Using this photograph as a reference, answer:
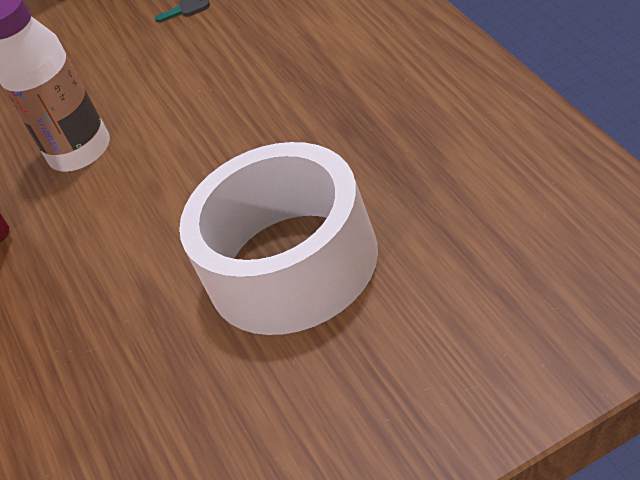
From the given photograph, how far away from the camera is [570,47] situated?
2111 millimetres

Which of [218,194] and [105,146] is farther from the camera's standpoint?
[105,146]

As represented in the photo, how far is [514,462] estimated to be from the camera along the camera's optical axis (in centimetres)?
56.2

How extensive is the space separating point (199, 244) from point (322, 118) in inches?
6.18

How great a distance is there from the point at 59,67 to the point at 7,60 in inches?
1.26

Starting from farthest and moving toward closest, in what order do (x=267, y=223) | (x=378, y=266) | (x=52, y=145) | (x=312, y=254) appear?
(x=52, y=145)
(x=267, y=223)
(x=378, y=266)
(x=312, y=254)

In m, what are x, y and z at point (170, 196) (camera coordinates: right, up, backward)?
(-0.092, 0.027, -0.758)

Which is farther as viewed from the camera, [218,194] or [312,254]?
[218,194]

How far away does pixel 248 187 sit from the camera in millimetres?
692

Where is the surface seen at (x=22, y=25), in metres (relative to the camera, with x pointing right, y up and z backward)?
(-0.178, 0.128, -0.737)

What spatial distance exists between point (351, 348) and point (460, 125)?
0.17 m

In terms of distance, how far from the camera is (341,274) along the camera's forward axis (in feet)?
2.10

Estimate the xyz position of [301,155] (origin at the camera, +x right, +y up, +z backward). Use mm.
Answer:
(-10, 46, -675)

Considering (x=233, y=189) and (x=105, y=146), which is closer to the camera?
(x=233, y=189)

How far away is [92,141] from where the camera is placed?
2.614 feet

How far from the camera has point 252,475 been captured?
0.60m

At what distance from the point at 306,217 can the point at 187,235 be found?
8.4cm

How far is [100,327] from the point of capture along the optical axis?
2.286 feet

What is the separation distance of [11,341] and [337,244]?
8.29 inches

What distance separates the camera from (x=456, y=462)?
1.872ft

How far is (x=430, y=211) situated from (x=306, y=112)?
131mm

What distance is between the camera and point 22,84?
0.75 metres

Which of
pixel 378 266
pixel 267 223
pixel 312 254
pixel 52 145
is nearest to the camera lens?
pixel 312 254
